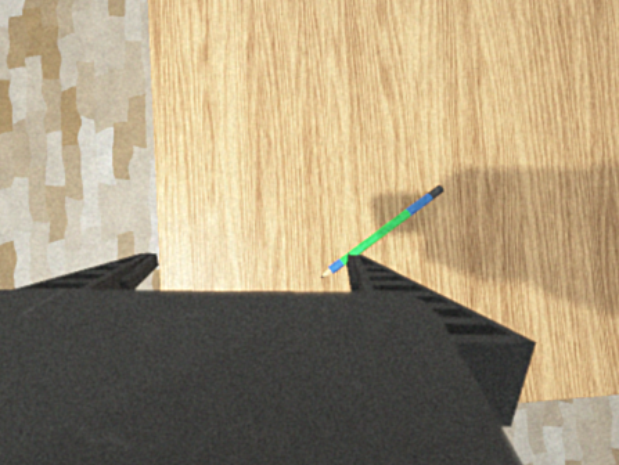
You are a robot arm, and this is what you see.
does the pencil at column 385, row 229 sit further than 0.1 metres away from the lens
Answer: yes
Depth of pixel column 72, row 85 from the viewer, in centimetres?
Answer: Maybe 108.1 centimetres.
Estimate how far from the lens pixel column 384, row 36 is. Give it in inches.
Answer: 12.3 inches from the camera.
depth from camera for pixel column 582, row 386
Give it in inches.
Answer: I'd estimate 12.1 inches.
